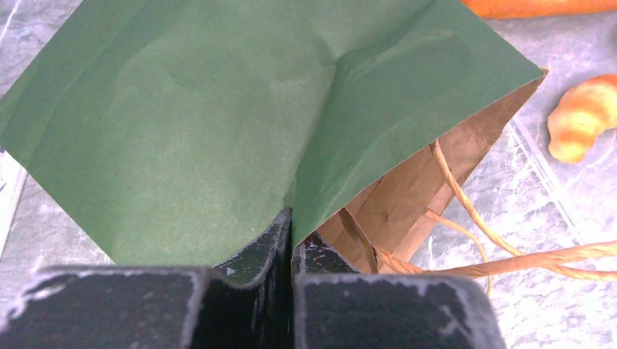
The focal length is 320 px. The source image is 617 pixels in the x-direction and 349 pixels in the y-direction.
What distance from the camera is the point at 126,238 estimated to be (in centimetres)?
20.0

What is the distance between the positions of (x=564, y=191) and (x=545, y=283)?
0.093 m

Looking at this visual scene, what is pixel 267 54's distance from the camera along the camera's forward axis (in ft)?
0.652

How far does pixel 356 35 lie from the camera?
0.575 feet

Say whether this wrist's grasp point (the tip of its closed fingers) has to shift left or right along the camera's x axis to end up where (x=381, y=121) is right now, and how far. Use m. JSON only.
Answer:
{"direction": "right", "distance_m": 0.035}

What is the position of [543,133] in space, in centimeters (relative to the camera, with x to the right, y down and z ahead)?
(23.9, -4.4, 31.5)

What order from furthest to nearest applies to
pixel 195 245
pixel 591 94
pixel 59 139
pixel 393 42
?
pixel 591 94, pixel 59 139, pixel 195 245, pixel 393 42

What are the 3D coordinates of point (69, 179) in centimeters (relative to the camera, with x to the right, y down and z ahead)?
(-16.3, 0.2, 21.2)

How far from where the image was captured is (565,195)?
0.310 m

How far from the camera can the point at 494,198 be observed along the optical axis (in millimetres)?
308

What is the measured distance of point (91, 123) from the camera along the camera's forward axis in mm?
216

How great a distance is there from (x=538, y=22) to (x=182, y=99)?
363 mm

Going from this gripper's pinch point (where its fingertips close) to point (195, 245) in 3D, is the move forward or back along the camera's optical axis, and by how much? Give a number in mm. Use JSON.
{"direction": "forward", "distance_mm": 41}

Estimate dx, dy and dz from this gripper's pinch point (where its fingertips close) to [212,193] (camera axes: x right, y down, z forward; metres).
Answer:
(-0.053, -0.007, 0.045)

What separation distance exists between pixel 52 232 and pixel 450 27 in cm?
36.6

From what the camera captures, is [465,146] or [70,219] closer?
[465,146]

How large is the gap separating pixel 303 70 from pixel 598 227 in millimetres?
334

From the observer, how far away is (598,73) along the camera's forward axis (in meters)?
0.321

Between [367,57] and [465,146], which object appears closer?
[367,57]

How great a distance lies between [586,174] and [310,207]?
1.114 feet

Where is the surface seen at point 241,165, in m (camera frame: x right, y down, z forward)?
(-0.040, -0.007, 0.192)

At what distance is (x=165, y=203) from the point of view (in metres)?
0.198

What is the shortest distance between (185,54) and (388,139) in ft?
0.534

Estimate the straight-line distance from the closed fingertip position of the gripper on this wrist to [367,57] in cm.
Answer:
8.4

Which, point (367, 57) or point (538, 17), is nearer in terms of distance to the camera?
point (367, 57)

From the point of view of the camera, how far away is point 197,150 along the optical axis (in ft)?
0.654

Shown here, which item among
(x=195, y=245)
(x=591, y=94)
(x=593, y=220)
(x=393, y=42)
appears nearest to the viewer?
(x=393, y=42)
